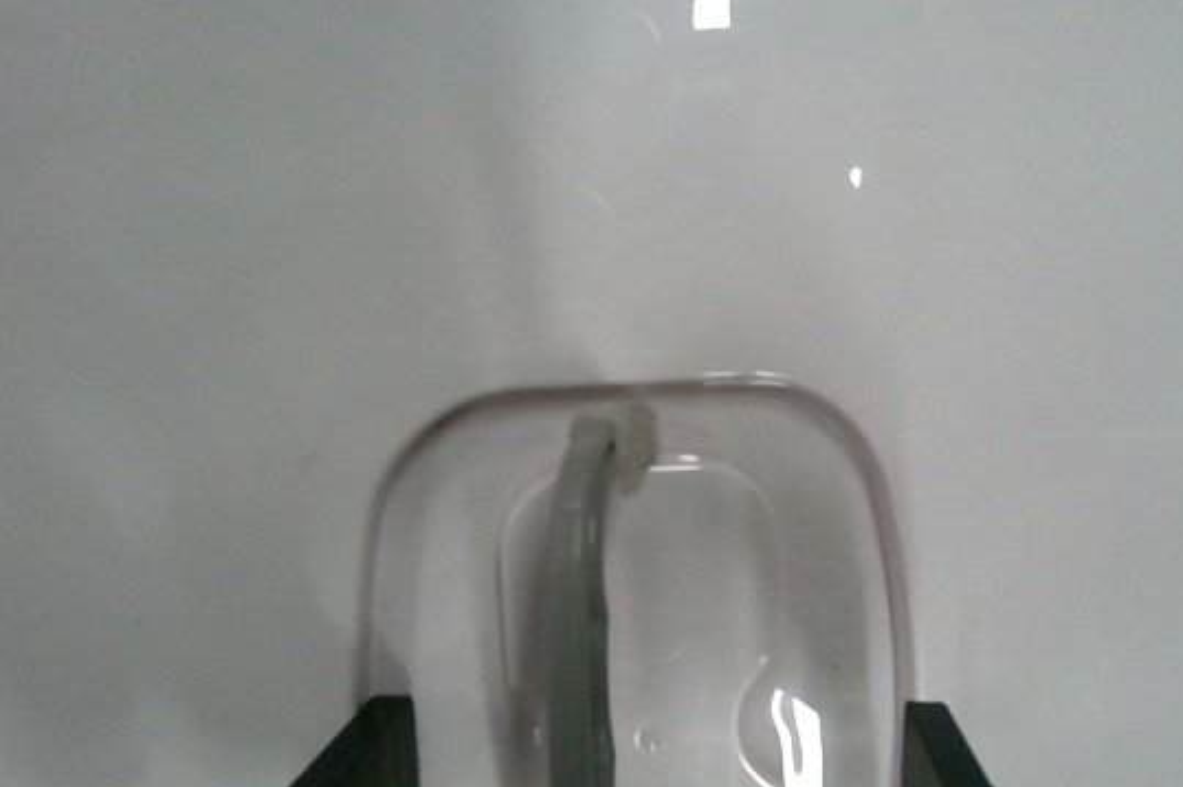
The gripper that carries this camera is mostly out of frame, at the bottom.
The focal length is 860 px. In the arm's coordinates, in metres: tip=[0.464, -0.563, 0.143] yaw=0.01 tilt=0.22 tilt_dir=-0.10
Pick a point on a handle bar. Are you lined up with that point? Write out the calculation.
Handle bar: at (579, 643)
Spot straight below the gripper: (657, 751)
Error right in the picture ≈ -0.015 m
Error up in the picture ≈ 0.025 m
Picture right, in the arm's axes = (cos(yaw), sin(yaw)) = (cos(0.01), sin(0.01)) = (1.000, 0.010)
Picture up, in the arm's axes = (-sin(yaw), cos(yaw)) = (-0.010, 1.000)
Move = error right × picture right + error up × picture up = -0.015 × (1.000, 0.010) + 0.025 × (-0.010, 1.000) = (-0.015, 0.025) m
Goal = tip + move = (0.464, -0.563) + (-0.015, 0.025) = (0.449, -0.538) m
Distance to move = √((-0.015)² + 0.025²) = 0.029 m
Lined up (within 0.02 m)? 0.029 ≥ 0.02, so no
